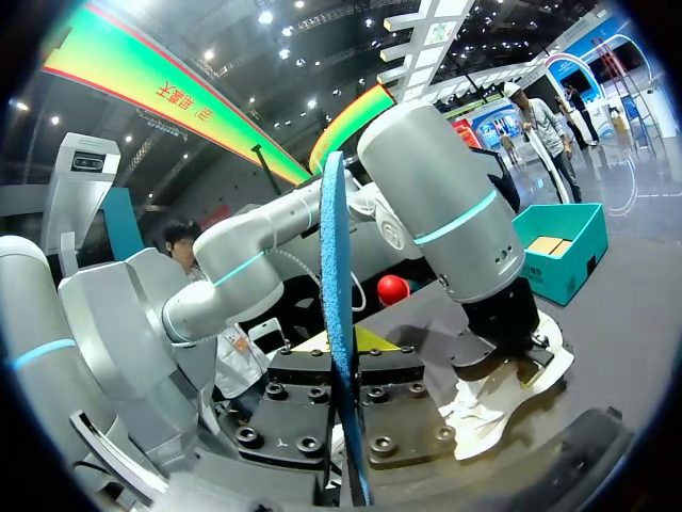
From where the picture was taken, the spot at x=253, y=142 is about 5.61 m away.
Of the spot at x=168, y=162 and the spot at x=435, y=94, the more remote from the camera is the spot at x=435, y=94.
The depth of the spot at x=330, y=90 is 5.59 m.
The distance from the camera to the spot at x=181, y=126 is 3.90 m.
The distance between the camera and the spot at x=220, y=205 comes out to 6.44 m.
From where the picture was taken, the spot at x=179, y=335 is about 0.35 m away.
